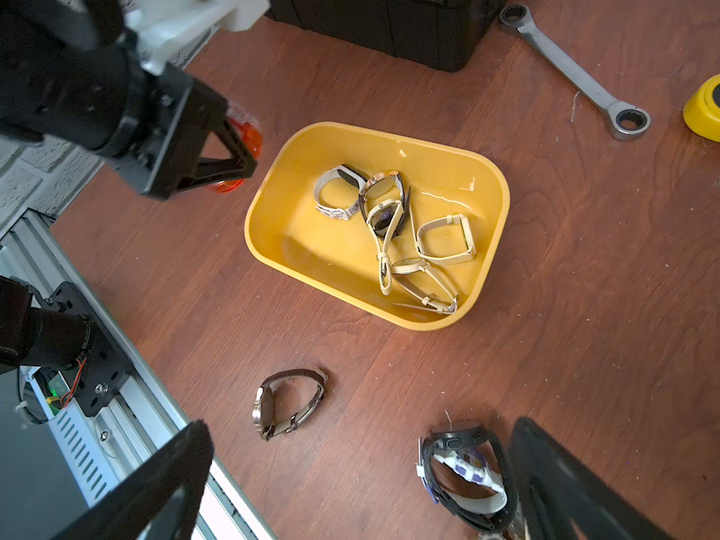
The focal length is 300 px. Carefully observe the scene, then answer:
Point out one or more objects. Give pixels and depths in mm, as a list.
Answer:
- brown leather-strapped watch (291, 405): 313 mm
- wooden counter (600, 280): 277 mm

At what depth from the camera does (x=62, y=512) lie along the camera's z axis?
1.105 ft

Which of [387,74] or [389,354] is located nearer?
[389,354]

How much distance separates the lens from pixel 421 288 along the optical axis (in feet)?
1.03

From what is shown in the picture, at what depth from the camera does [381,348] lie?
0.31 metres

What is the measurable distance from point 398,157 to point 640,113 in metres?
0.25

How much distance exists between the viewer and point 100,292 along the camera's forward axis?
42.3cm

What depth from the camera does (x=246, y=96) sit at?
46.9 centimetres

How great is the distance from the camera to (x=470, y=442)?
9.25 inches

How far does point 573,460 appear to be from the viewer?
0.07 metres

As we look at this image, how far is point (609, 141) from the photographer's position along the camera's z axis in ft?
1.02

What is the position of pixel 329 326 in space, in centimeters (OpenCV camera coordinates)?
(-3.3, 5.6, 32.8)

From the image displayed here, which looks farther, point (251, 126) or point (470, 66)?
point (470, 66)

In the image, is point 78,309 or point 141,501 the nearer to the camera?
point 141,501

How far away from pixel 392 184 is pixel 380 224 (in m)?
0.05

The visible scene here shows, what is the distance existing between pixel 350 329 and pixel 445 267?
0.381ft

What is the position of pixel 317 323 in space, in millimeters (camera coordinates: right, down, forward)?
(-47, 54, 332)

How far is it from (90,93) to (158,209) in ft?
1.09
